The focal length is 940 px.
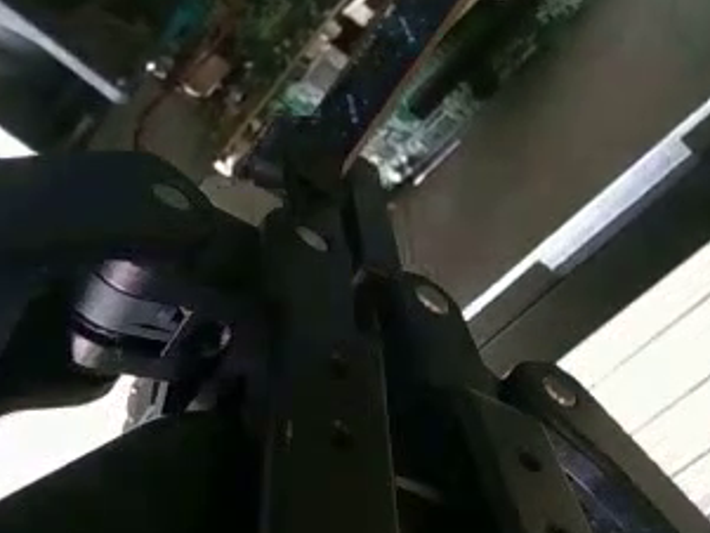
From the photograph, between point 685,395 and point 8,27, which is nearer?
point 8,27

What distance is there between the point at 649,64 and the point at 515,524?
9.88 inches

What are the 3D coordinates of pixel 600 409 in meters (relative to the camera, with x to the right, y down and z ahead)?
(0.031, 0.018, 0.120)

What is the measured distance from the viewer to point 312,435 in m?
0.08

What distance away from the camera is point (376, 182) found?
150mm

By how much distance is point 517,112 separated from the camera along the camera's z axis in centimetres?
35.8

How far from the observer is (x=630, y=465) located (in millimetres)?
110

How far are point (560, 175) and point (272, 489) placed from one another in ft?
0.82

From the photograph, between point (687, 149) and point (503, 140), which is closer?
point (687, 149)

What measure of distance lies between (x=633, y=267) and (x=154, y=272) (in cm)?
16.6

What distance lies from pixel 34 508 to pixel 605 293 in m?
0.20

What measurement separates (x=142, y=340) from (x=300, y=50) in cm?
20.5

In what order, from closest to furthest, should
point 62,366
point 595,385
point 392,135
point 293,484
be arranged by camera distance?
point 293,484 < point 62,366 < point 392,135 < point 595,385

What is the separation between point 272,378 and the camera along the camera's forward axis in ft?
0.29

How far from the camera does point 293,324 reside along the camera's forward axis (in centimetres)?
9.7

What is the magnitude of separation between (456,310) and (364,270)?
14 millimetres

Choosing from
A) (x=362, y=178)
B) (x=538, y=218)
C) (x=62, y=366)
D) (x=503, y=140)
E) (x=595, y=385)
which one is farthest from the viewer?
(x=595, y=385)

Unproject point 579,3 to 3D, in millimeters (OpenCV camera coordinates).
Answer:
(86, -102, 362)

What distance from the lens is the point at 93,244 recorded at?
0.09 m

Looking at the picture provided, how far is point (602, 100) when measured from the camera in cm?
31.5

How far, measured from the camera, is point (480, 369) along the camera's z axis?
11.8cm

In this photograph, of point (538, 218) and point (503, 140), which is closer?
point (538, 218)

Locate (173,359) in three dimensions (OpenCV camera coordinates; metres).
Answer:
(-0.021, 0.011, 0.109)
